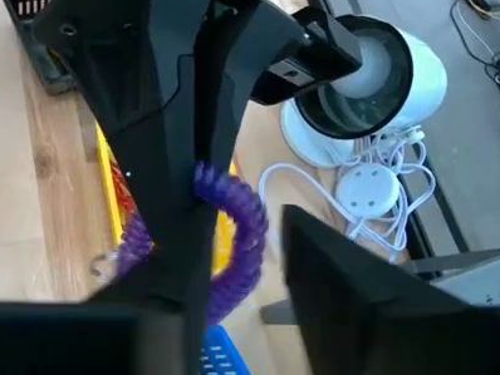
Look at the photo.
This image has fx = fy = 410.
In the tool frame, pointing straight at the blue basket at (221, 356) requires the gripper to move down.
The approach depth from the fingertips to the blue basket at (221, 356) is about 141 millimetres.
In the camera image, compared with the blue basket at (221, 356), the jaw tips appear higher.
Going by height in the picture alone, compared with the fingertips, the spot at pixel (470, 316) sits lower.
